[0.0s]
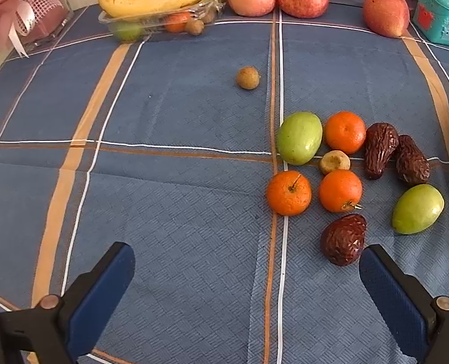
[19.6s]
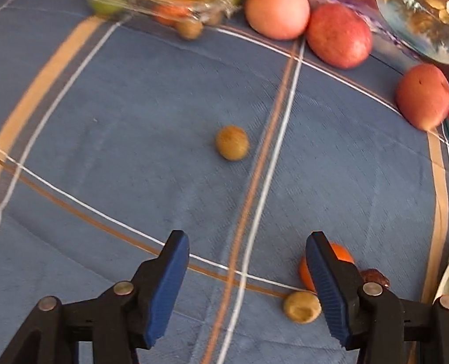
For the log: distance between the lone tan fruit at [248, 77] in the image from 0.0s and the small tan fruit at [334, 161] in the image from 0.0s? approx 0.128 metres
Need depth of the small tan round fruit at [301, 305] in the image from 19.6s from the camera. It's about 0.167 metres away.
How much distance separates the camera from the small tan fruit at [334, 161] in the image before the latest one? Approximately 0.215 metres.
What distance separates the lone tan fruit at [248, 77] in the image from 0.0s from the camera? It's roughly 0.269 metres from the lens.
